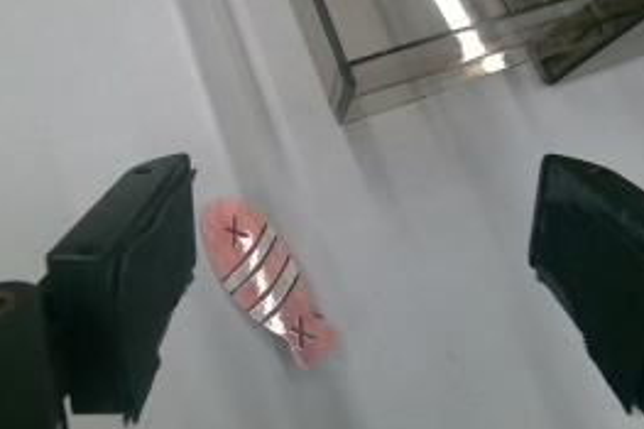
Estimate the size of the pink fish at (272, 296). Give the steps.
Physical span ≈ 5.6 cm
Opposite edges: (216, 202), (313, 363)
Span in pixels = sqrt((313 - 216)^2 + (363 - 202)^2) = 188 px
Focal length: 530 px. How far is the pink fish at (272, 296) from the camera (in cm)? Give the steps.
Depth = focal length * physical span / span in pixels = 530 * 5.6 / 188 = 15.8 cm
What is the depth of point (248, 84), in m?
0.18
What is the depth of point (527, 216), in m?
0.19
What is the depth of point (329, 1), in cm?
20.0
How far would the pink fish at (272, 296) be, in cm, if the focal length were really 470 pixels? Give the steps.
Depth = focal length * physical span / span in pixels = 470 * 5.6 / 188 = 14.0 cm
